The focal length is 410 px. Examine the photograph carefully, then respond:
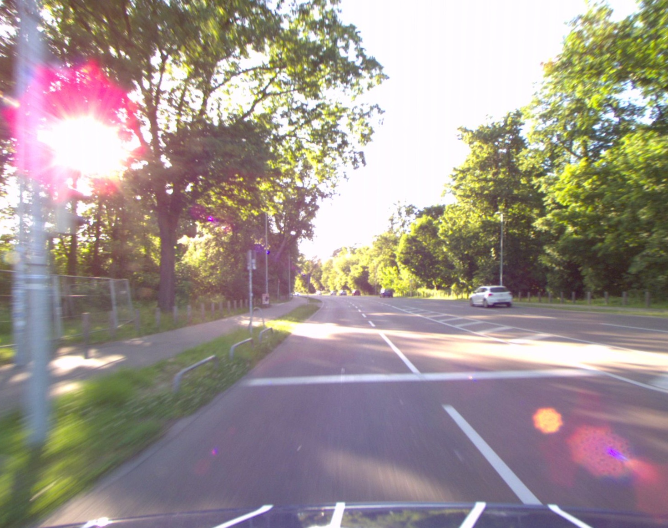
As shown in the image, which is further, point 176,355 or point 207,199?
point 207,199

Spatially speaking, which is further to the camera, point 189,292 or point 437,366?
point 189,292

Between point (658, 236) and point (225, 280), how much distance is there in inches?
1092

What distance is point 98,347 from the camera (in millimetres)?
11757

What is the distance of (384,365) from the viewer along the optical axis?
28.9ft

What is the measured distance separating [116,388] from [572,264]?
3868cm

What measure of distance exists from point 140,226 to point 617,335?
37533 millimetres

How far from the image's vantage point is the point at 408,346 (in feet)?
37.5

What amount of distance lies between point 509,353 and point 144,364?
841 centimetres

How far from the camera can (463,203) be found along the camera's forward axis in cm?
4682

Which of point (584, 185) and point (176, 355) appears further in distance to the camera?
point (584, 185)

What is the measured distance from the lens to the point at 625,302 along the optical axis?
2442 cm

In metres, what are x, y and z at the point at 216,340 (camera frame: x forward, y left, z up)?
(13.71, 3.91, -2.57)

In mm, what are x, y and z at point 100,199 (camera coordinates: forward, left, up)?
(31263, 17146, 4634)

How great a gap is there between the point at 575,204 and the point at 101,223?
1401 inches

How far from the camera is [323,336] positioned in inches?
574

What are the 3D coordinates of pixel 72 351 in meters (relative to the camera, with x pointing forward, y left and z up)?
(11.07, 7.01, -2.36)

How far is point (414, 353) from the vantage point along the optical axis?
33.8ft

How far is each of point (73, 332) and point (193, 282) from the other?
53.0 ft

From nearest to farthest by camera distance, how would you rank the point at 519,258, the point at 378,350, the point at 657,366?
the point at 657,366
the point at 378,350
the point at 519,258

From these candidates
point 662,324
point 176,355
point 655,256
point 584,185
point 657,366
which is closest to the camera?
point 657,366

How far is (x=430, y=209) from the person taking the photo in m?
80.3

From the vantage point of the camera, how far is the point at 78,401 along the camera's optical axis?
219 inches
